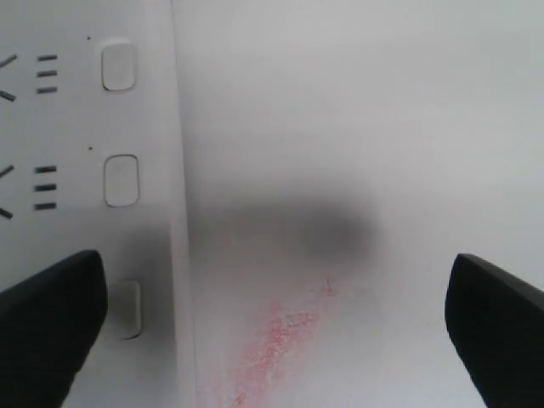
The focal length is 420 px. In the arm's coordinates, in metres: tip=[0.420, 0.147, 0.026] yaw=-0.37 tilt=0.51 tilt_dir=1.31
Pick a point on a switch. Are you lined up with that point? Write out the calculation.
Switch: pixel (128, 310)
Where the gripper would land: (279, 290)
Error right in the image ≈ -0.046 m
Error up in the image ≈ -0.004 m
Image right, in the arm's axes = (cos(yaw), sin(yaw)) = (cos(-0.37), sin(-0.37)) = (0.932, -0.362)
Image up, in the arm's axes = (-sin(yaw), cos(yaw)) = (0.362, 0.932)
Move = error right · image right + error up · image up = -0.046 · (0.932, -0.362) + (-0.004) · (0.362, 0.932) = (-0.044, 0.013) m
Goal = tip + move = (0.420, 0.147) + (-0.044, 0.013) = (0.376, 0.160) m
Distance to move = √((-0.044)² + 0.013²) = 0.046 m
Lined up (within 0.02 m)? 0.046 ≥ 0.02, so no
